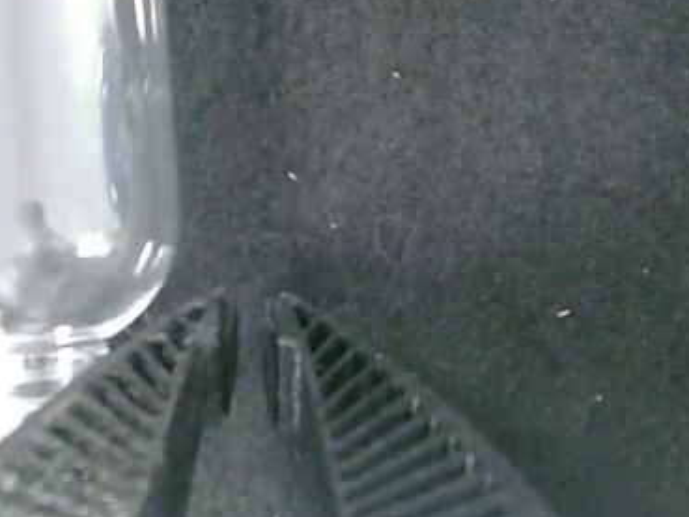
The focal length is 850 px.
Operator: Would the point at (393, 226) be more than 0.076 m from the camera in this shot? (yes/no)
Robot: yes
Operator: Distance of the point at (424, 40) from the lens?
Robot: Estimated at 0.143 m.
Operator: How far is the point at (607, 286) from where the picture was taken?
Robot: That's 0.144 m.
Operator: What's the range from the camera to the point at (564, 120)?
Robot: Maybe 0.142 m.
